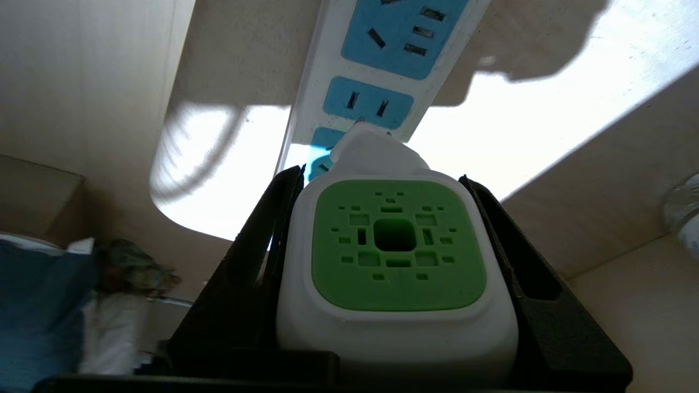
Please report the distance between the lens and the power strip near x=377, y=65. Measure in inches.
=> 6 in
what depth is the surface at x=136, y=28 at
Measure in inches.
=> 36 in
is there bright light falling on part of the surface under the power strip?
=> Yes, bright patches of light show on the surface on both sides of the strip.
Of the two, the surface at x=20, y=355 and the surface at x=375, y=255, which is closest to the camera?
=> the surface at x=375, y=255
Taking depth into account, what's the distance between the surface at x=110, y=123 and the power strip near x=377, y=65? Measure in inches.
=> 50 in
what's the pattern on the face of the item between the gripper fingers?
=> It has small squares and rectangles arranged around a larger dark square in the center.
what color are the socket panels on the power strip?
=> The socket panels are blue.
